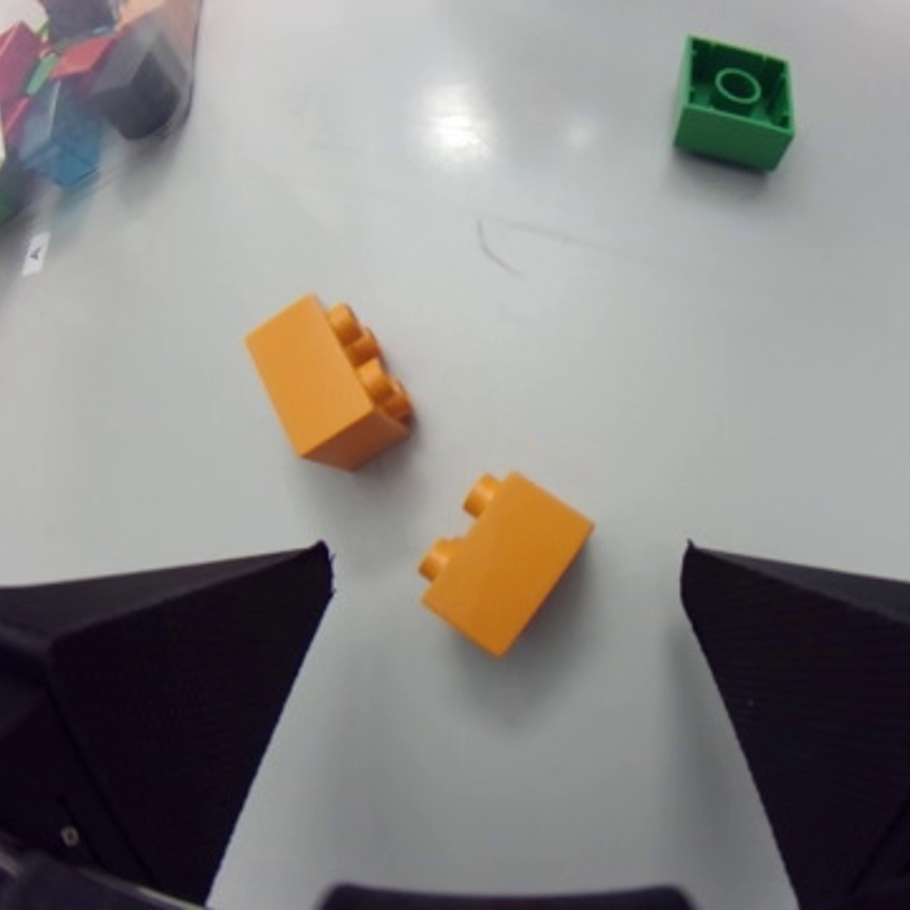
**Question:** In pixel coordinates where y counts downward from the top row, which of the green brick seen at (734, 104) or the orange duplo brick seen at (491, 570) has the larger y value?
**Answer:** the orange duplo brick

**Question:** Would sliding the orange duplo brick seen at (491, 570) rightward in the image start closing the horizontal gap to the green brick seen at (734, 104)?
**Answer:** yes

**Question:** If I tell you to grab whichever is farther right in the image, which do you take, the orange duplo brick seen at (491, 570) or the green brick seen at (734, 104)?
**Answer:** the green brick

